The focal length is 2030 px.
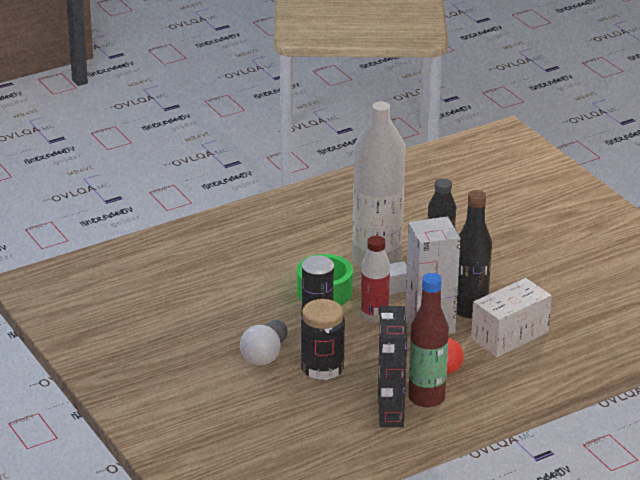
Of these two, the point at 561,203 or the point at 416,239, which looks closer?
the point at 416,239

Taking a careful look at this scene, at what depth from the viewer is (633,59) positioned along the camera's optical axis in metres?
5.99

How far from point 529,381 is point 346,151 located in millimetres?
2297

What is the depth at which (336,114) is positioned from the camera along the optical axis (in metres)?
5.71

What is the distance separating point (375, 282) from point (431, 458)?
0.37 m

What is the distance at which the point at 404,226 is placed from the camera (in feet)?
12.12

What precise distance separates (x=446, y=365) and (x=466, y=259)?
0.777ft

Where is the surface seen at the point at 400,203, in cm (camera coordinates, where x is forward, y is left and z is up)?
(351.7, -14.0, 6.3)

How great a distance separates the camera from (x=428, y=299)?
10.350 feet

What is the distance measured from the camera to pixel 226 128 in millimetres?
5641

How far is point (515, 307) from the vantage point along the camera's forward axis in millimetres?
3350

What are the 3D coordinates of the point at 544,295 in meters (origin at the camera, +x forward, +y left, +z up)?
(3.379, -0.374, -0.092)

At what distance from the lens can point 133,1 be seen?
628.6cm

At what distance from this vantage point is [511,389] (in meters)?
3.29

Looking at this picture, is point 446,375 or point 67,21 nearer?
point 446,375

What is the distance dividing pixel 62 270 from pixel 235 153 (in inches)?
78.51

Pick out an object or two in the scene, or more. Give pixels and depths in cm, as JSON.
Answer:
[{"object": "jar", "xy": [322, 339], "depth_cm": 325.6}]
